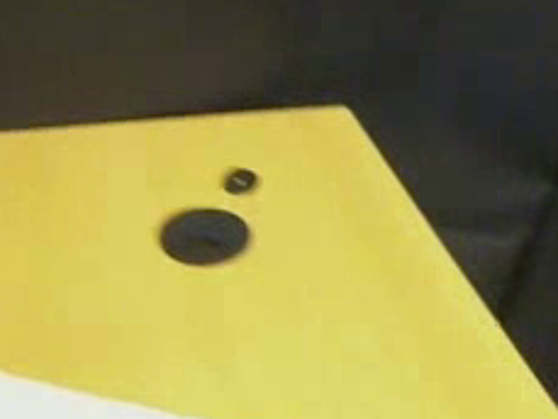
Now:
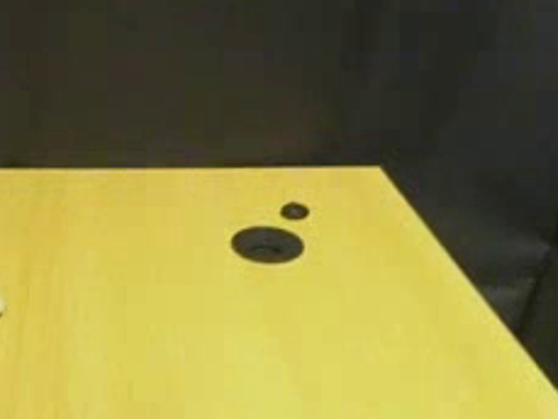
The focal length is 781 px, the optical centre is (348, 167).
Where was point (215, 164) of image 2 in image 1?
[138, 114]
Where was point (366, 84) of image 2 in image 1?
[324, 6]
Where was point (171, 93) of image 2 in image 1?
[73, 40]
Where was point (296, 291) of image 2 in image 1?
[244, 316]
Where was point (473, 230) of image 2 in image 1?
[458, 181]
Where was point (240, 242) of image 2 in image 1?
[168, 241]
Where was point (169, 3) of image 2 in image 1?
out of view
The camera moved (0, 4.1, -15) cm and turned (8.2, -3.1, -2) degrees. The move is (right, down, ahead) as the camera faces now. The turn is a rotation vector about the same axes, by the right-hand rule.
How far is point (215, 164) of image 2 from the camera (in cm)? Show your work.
Same point in image 1: (138, 114)
Lens distortion: too large to triangulate
Estimated depth ≈ 70.1 cm
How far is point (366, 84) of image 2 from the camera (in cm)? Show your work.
Same point in image 1: (324, 6)
Lens distortion: too large to triangulate
Estimated depth ≈ 70.7 cm
